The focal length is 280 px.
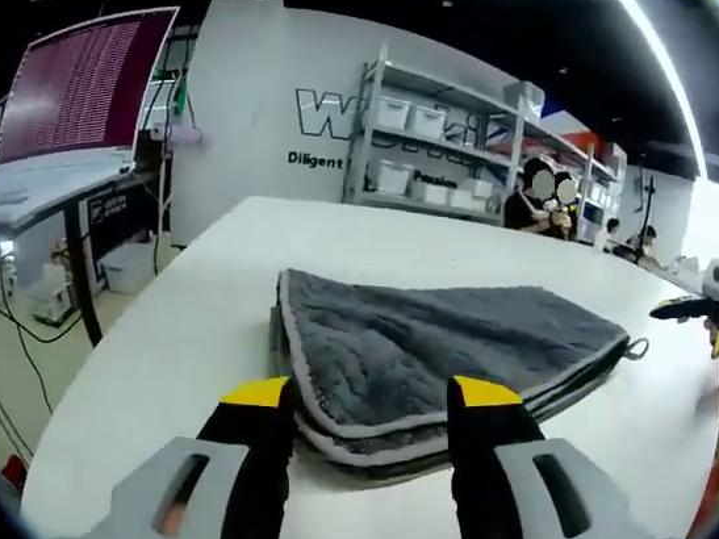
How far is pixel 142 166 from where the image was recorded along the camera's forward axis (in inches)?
67.64

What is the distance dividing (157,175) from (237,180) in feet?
2.62

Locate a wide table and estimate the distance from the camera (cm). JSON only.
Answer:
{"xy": [192, 325], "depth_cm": 21.6}

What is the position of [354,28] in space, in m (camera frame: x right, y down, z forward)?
(-0.078, -2.433, 2.039)

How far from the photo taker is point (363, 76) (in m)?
2.29

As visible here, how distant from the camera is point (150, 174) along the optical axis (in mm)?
1720

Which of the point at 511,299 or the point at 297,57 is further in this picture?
the point at 297,57

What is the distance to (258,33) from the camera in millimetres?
1812

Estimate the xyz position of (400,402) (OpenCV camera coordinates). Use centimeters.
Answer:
(2.3, 7.6, 14.4)

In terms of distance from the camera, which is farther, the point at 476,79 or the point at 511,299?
the point at 476,79

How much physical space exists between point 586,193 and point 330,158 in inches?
133.28

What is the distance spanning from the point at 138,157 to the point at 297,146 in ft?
5.01

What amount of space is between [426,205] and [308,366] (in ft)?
7.53

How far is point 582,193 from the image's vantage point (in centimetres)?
271.2

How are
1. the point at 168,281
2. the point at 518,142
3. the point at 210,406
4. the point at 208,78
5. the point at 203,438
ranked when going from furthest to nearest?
1. the point at 518,142
2. the point at 208,78
3. the point at 168,281
4. the point at 210,406
5. the point at 203,438

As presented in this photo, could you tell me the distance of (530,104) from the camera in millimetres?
2168

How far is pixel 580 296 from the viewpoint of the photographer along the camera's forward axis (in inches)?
17.32

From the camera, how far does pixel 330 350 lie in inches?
6.14

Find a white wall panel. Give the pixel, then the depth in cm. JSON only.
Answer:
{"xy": [271, 115], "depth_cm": 222.8}

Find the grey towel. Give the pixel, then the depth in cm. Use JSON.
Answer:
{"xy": [450, 350], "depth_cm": 19.6}
